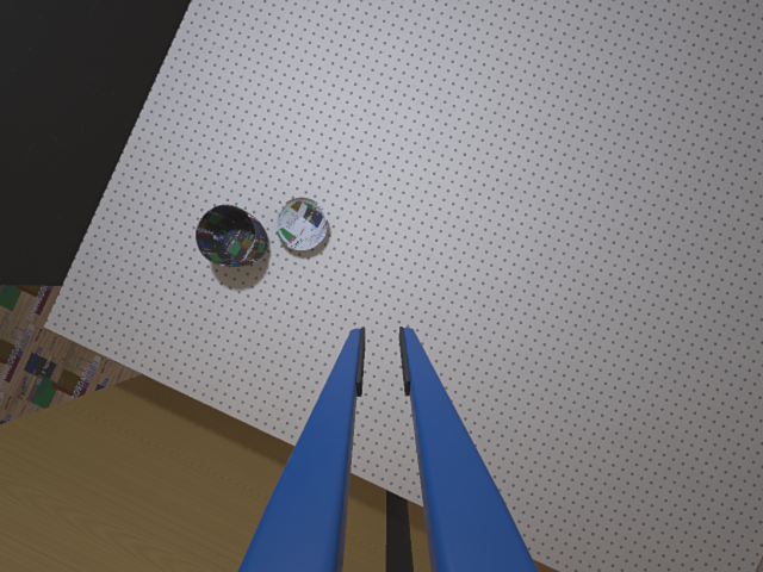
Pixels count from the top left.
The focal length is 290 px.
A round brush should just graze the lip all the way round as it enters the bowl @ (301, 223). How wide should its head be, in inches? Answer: 3 inches
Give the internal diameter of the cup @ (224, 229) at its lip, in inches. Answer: 3 inches
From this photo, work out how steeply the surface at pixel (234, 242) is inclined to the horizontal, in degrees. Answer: 0°
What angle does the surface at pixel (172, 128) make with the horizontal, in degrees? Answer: 0°
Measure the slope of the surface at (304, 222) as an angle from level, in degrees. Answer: 2°
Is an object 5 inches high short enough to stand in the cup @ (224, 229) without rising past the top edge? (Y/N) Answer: N
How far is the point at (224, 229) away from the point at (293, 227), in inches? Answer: 4 inches
